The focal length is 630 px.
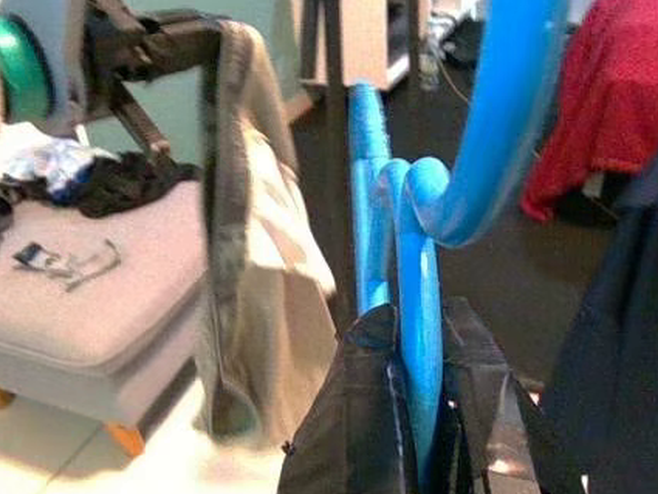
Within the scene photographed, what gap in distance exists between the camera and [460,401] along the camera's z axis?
72mm

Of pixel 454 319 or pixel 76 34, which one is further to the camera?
pixel 76 34

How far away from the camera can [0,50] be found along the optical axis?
0.843 feet

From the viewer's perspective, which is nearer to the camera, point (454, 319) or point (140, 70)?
point (454, 319)

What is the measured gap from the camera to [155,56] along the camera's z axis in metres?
0.293

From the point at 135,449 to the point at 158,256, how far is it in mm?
332

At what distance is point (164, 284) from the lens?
937mm

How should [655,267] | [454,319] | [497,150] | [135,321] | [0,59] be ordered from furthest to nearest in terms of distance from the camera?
[135,321]
[655,267]
[0,59]
[454,319]
[497,150]

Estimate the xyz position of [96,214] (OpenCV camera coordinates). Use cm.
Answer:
(-39.3, -5.6, 106.6)

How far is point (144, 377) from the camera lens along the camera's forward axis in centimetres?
93.6

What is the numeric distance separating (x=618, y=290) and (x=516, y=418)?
422mm

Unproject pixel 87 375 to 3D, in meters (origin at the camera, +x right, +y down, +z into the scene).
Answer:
(-0.336, 0.178, 0.874)

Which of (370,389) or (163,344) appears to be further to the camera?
(163,344)

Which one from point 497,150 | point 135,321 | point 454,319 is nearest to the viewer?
point 497,150

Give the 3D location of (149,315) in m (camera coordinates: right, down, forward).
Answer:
(-0.257, 0.097, 0.901)

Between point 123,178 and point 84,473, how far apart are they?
0.497m

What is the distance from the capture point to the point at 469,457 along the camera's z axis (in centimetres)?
6.6

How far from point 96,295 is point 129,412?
0.599 ft

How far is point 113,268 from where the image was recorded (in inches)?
37.77

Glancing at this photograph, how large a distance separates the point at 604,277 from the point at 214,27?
323 mm

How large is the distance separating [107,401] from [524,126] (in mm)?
949

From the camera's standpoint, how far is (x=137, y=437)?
3.378ft

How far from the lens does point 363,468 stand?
0.064m
